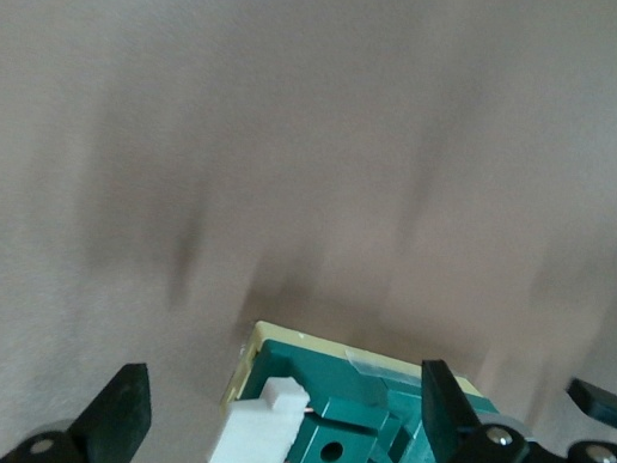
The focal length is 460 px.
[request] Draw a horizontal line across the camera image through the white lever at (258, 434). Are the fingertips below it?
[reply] No.
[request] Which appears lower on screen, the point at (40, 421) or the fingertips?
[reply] In the frame, the point at (40, 421) appears lower than the fingertips.
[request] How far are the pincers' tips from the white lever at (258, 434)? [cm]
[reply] The fingertips are 2.3 cm from the white lever at (258, 434).
